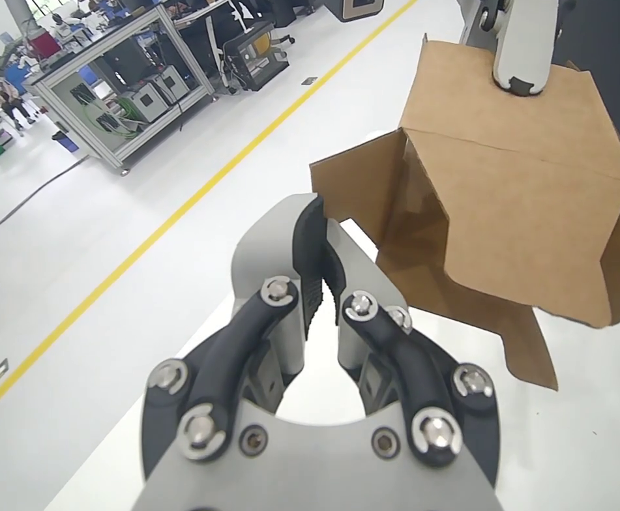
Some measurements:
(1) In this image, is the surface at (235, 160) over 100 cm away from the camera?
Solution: yes
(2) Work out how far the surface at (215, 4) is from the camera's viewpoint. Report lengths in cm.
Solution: 239.6
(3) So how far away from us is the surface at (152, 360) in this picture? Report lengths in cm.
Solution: 150.7
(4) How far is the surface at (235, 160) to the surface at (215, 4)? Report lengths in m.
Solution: 1.455
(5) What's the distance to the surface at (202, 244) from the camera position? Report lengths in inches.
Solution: 72.3
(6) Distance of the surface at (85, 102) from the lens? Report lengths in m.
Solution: 2.447
